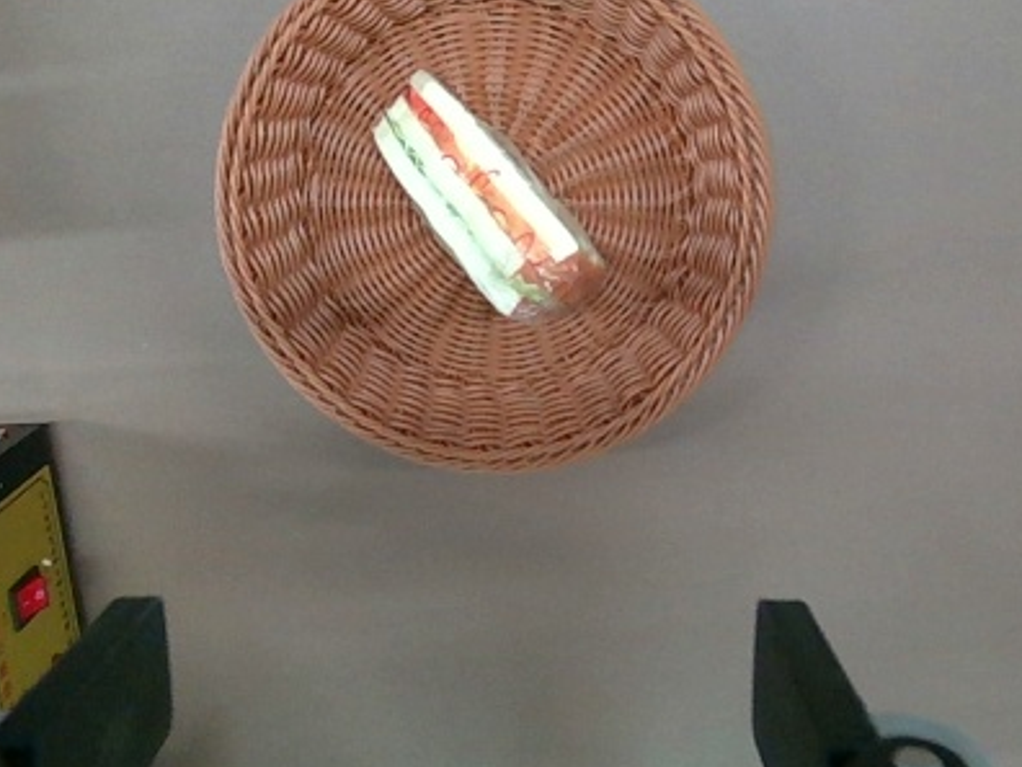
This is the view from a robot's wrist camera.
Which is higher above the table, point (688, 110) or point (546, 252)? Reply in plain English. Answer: It's point (546, 252).
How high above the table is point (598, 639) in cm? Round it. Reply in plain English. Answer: Its height is 0 cm.
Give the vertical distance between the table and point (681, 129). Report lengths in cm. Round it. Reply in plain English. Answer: Its height is 2 cm.
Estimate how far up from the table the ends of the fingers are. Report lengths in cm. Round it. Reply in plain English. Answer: I'd estimate 43 cm.
